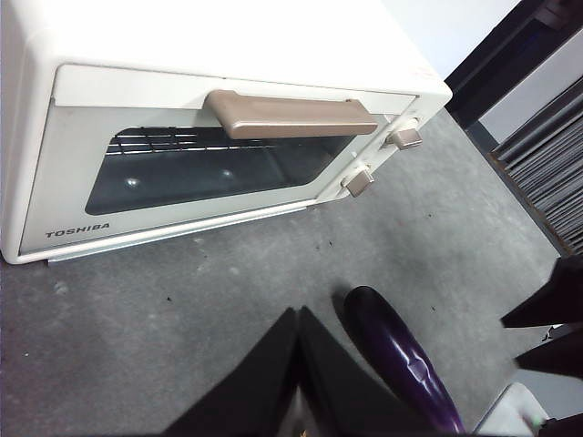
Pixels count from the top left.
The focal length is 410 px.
- the long glossy eggplant at (383, 339) horizontal side vs hand: right
- remaining stroke from the gripper tips to the long glossy eggplant at (383, 339) (millimetres): 241
